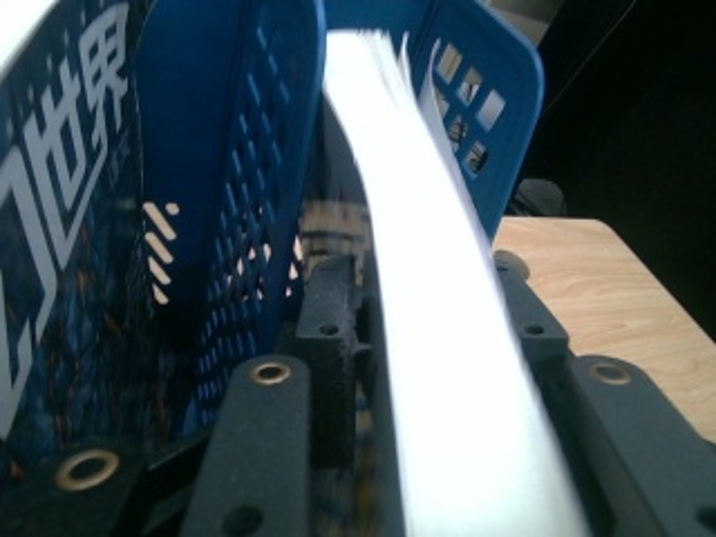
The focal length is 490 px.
Question: At what distance from the camera does the spot at (260, 119) appear?
Answer: 7.0in.

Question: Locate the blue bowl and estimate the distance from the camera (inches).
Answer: Not visible.

Question: Where in the image can you see the dark-covered book bearing white characters?
Answer: (21, 256)

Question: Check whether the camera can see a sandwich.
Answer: No.

Question: How far from the camera would you say the spot at (23, 361) is?
Answer: 3.8in.

